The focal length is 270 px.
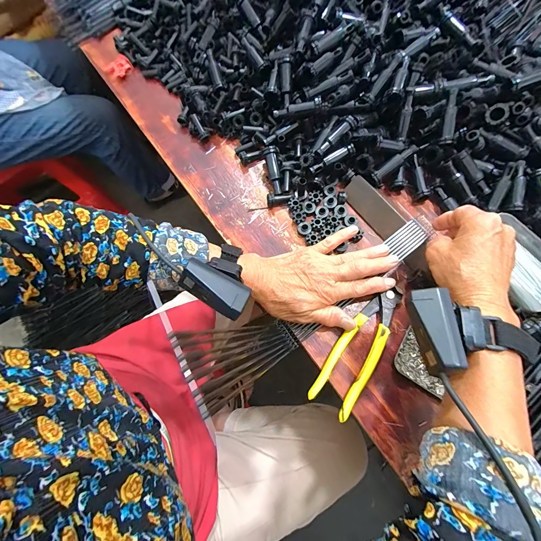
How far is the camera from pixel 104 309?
95.6 cm

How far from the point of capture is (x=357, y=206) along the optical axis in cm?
38.2

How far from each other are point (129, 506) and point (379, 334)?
283 mm

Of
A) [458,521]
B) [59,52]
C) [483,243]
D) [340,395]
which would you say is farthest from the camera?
[59,52]

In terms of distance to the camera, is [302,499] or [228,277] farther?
[302,499]

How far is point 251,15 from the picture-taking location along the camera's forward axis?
425 millimetres

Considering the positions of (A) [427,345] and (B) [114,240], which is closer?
(A) [427,345]

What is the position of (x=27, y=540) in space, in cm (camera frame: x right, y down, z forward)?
(-12.6, 14.0, 14.1)

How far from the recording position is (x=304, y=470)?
429 millimetres

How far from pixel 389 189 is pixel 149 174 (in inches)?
36.07

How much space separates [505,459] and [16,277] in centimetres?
37.1

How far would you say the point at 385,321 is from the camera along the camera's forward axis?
327 millimetres

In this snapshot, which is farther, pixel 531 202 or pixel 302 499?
pixel 302 499

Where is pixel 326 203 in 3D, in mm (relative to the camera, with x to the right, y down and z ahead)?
(79, -94, 381)

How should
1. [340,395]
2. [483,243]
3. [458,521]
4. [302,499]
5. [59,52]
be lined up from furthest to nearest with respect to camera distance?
[59,52] → [302,499] → [340,395] → [483,243] → [458,521]

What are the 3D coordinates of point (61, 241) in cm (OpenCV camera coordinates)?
(-18.5, -2.5, 24.1)

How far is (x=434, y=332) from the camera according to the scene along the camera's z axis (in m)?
0.22

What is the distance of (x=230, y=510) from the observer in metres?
0.40

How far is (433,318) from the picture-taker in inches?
8.85

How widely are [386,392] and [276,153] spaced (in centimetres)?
34.1

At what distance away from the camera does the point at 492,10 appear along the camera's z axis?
1.365 ft

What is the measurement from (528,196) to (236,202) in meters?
0.39

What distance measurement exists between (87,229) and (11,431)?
6.37 inches
